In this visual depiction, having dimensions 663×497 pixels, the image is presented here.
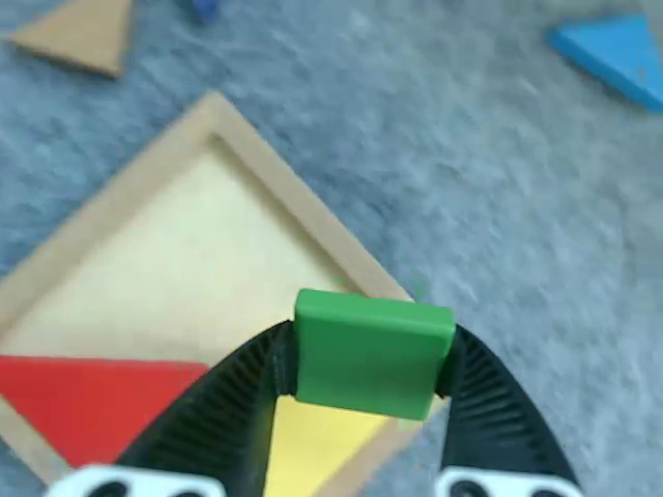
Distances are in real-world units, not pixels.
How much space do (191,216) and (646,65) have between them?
6.45 inches

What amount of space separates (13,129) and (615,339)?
215mm

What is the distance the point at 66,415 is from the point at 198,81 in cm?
11.2

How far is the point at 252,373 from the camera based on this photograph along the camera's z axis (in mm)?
101

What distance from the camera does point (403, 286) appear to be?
0.526ft

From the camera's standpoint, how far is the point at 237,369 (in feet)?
0.330

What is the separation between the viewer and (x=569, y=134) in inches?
6.56

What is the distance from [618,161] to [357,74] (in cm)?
9.8

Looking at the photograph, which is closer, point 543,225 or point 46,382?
point 46,382

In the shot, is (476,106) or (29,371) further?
(476,106)

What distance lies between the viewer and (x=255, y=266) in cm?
15.3

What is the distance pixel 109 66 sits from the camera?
14.5 cm

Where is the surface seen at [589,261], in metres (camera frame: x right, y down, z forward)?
(0.087, 0.004, 0.166)

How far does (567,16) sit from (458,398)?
146mm

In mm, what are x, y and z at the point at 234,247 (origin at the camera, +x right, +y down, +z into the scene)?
(-36, 0, 153)

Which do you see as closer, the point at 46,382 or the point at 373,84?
the point at 46,382

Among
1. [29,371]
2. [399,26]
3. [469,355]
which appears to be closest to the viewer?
[469,355]

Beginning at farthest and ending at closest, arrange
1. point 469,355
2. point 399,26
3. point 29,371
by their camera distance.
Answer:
1. point 399,26
2. point 29,371
3. point 469,355

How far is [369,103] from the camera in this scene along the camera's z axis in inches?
6.31

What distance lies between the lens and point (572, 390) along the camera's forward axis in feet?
0.538

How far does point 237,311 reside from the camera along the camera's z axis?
15.2cm

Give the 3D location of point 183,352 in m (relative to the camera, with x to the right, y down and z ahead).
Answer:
(-0.051, 0.033, 0.150)

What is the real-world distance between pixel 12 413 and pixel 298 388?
0.092 meters
